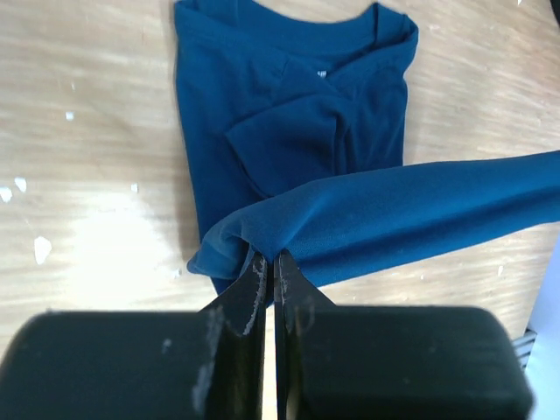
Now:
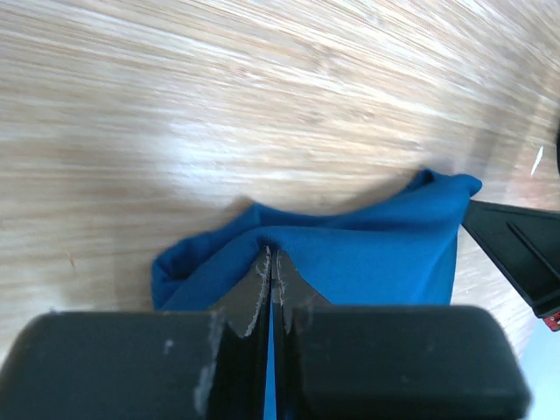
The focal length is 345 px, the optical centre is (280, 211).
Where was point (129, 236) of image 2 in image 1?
out of view
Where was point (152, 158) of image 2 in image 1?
out of view
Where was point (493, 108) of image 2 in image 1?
out of view
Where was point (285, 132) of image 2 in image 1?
out of view
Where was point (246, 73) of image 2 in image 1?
out of view
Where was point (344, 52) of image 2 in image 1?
out of view
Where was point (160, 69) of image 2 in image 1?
out of view
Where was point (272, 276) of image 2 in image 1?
on the gripper
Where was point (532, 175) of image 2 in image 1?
[520, 5]
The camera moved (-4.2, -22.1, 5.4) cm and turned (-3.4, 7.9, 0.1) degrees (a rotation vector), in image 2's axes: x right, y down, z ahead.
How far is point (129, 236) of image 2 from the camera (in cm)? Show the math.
Same point in image 1: out of view, so can't triangulate
Depth by eye ≈ 12.3 cm
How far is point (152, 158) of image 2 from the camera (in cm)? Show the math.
Same point in image 1: out of view, so can't triangulate
Depth by eye ≈ 12.0 cm
